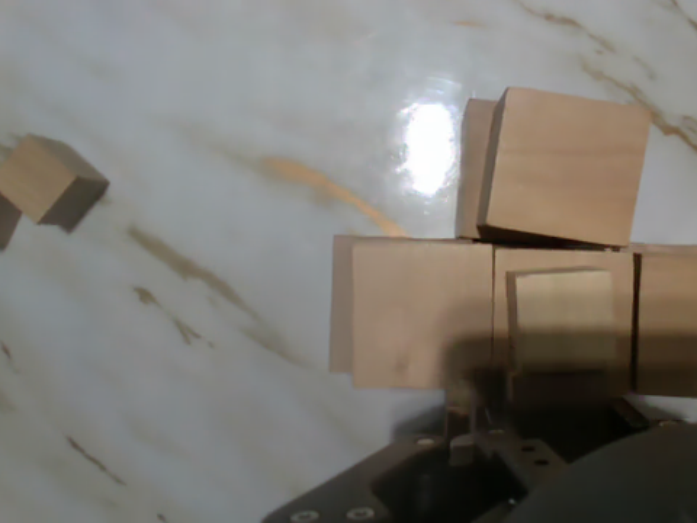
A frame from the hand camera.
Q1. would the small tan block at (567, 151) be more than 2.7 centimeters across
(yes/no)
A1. Yes.

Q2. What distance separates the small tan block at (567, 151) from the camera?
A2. That's 22.1 centimeters.

